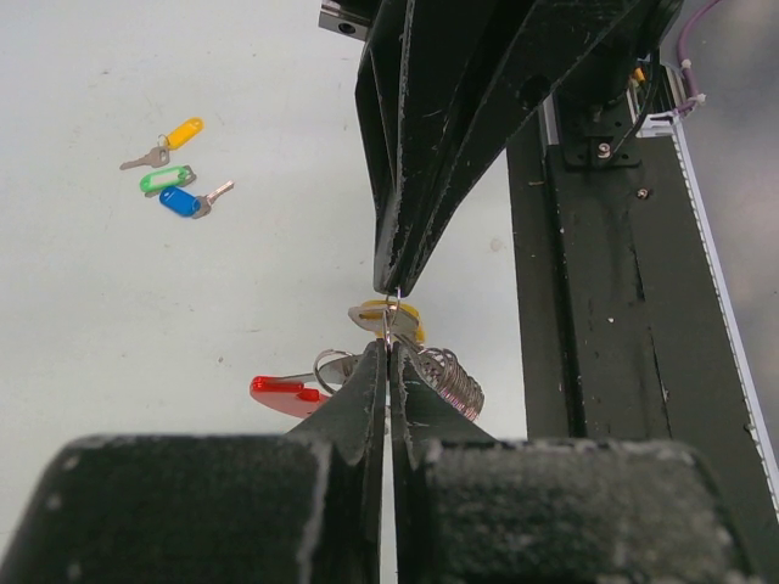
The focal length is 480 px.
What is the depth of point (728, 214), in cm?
41.7
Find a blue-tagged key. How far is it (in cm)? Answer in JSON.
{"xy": [174, 197], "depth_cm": 46.9}
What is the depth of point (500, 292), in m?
0.408
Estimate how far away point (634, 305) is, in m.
0.387
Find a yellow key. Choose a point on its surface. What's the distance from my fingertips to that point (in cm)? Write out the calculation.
Where the fingertips would meet: pixel (387, 352), depth ≈ 14.9 cm
Yellow key: pixel (190, 128), depth ≈ 51.3 cm
Ahead = object depth − fingertip depth = 51.3 − 14.9 = 36.4 cm
Right of the fingertips ≈ -21.9 cm
Down from the fingertips ≈ -19.9 cm
Distance = √(ahead² + right² + down²) = √(36.4² + (-21.9)² + (-19.9)²) = 46.9 cm
